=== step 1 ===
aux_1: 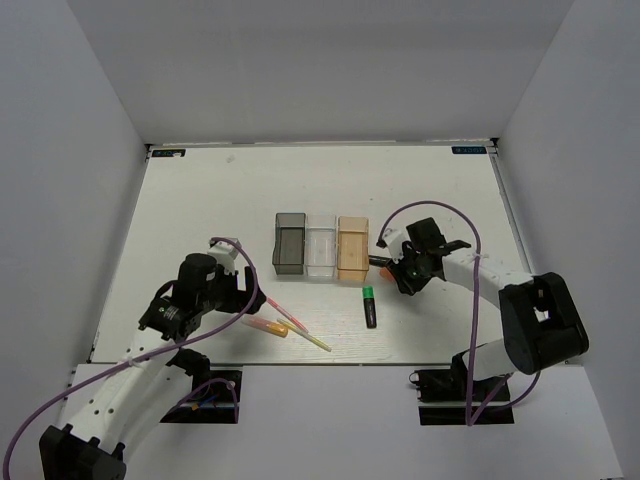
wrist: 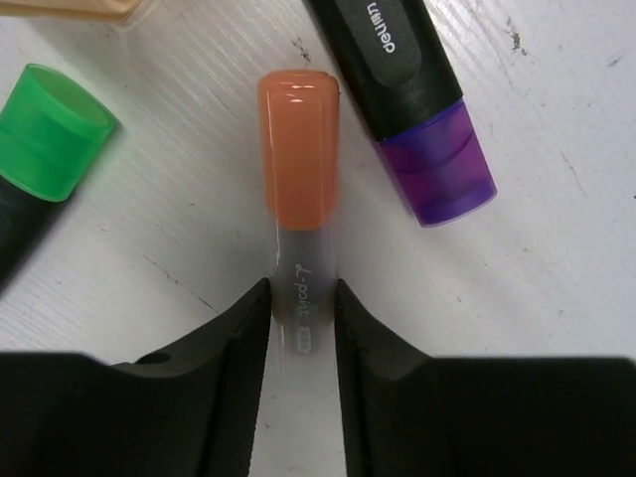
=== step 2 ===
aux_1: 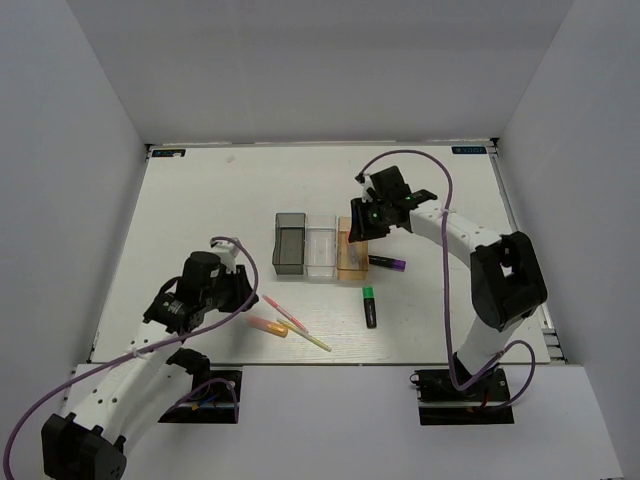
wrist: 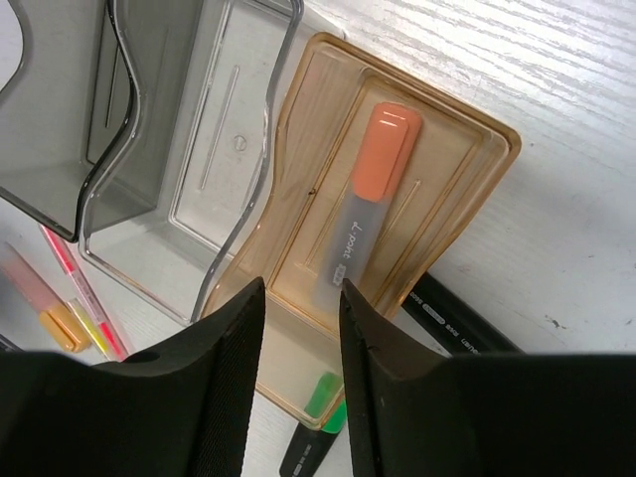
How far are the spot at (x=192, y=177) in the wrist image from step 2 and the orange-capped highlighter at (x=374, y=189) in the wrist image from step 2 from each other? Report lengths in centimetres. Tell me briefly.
12.3 centimetres
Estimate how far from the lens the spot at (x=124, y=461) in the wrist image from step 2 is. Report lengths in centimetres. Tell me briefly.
It's roughly 4.9 centimetres from the lens.
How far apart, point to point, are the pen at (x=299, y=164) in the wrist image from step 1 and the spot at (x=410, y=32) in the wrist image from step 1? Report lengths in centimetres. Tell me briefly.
~4.5 centimetres
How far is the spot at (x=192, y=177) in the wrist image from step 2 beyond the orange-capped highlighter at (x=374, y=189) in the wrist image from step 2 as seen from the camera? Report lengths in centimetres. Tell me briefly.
Just about 5.8 centimetres.
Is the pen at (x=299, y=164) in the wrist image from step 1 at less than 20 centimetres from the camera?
Yes.
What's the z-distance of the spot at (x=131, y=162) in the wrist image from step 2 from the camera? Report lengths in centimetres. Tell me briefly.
It's 25.8 centimetres away.
